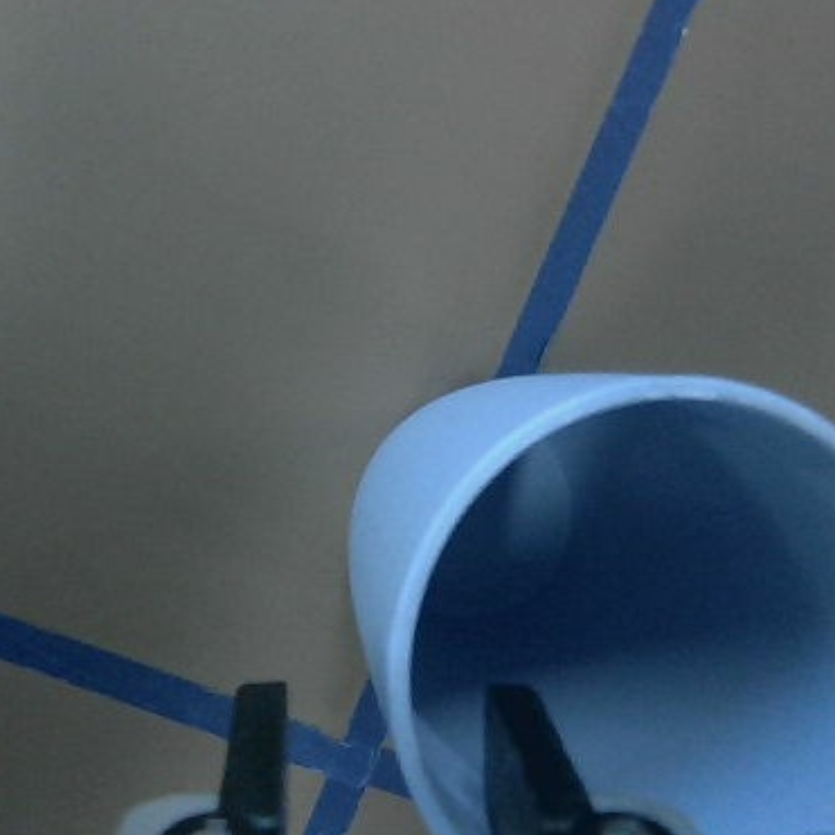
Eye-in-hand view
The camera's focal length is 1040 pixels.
is the gripper right of the cup
Write 1 for yes and 0 for no. -> 0
I want to know how far the cup is from the camera. [centimetres] -> 21.2
In the wrist camera, up or down from the end effector centerline, how far is the cup? [centimetres] Use signs: + is up. -> +1.6
